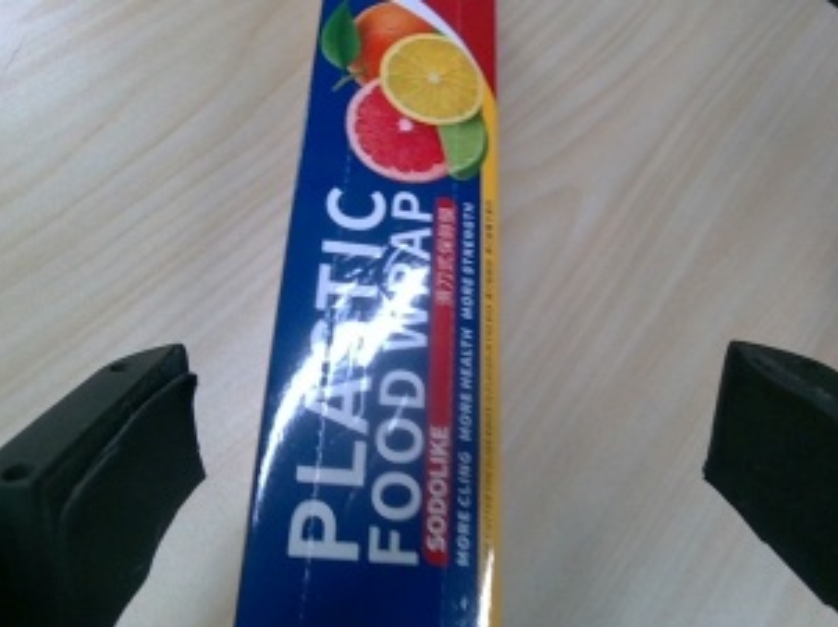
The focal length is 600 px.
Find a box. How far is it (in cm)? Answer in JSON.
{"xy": [367, 589], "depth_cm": 11.4}
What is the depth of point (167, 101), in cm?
20.7
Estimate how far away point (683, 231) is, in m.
0.224
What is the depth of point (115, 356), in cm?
17.4
